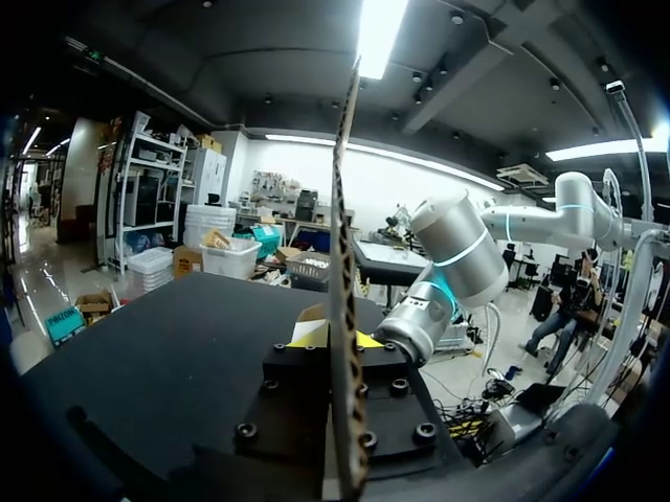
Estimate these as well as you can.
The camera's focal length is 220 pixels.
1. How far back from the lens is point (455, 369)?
Estimated at 1.38 metres.
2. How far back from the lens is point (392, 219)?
Estimated at 2.10 metres.
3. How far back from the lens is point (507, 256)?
Estimated at 4.21 metres.
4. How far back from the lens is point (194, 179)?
Estimated at 3.22 metres.
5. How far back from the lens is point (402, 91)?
Estimated at 2.98 metres.
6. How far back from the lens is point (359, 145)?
Estimated at 4.56 metres.
